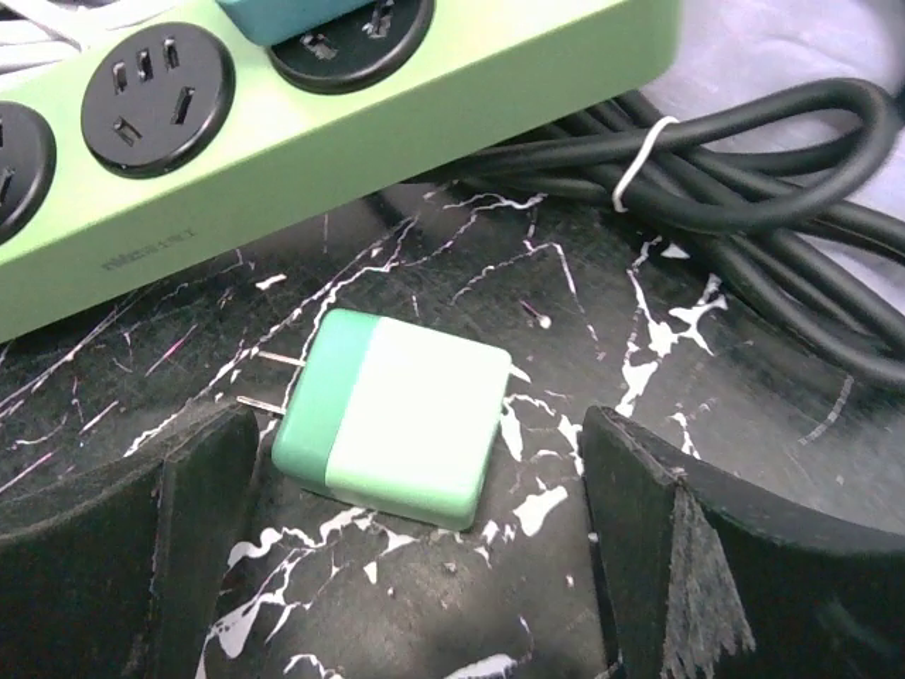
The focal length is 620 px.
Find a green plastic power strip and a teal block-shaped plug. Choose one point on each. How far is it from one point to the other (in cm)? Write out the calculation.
Green plastic power strip: pixel (519, 60), depth ≈ 12.1 cm
Teal block-shaped plug: pixel (390, 420), depth ≈ 13.4 cm
Difference in the image plane ≈ 7.8 cm
Depth difference = 13.4 − 12.1 = 1.3 cm
Total distance = √(difference in the image plane² + depth difference²) = √(7.8² + 1.3²) = 7.9 cm
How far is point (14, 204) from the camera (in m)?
0.13
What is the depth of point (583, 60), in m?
0.13
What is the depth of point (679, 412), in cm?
15.7
